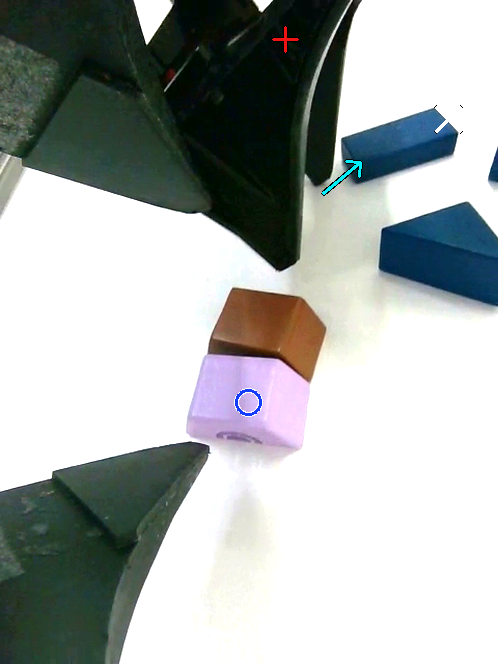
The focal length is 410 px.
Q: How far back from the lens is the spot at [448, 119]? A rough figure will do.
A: 230 mm
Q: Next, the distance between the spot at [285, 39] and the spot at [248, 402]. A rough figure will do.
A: 119 mm
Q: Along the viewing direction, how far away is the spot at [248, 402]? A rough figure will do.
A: 158 mm
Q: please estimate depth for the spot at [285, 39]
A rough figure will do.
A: 117 mm
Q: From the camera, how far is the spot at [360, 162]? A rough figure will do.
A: 230 mm
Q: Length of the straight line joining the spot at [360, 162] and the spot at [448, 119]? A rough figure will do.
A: 57 mm
